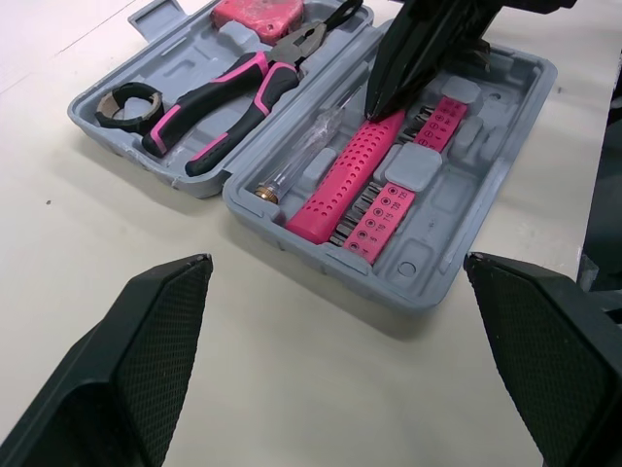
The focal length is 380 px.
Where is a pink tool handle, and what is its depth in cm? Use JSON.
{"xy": [314, 223], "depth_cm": 17.7}
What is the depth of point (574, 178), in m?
0.203
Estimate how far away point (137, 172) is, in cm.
23.0
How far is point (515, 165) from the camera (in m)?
0.210
